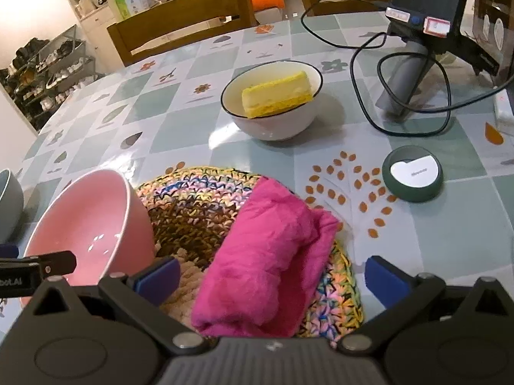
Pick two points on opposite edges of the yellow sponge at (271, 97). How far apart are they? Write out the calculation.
Actual size ~ 6.7 cm
Edge pixels: (243, 107), (311, 85)
Size in pixels = sqrt((311 - 243)**2 + (107 - 85)**2) = 71 px
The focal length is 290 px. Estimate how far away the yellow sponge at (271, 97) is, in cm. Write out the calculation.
Depth = focal length * actual size / size in pixels = 290 * 6.7 / 71 = 27.4 cm
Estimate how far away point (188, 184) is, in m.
0.318
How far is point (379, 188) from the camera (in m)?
0.262
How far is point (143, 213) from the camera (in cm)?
20.9
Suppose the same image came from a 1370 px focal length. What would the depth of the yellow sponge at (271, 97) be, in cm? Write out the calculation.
Depth = focal length * actual size / size in pixels = 1370 * 6.7 / 71 = 129.3 cm
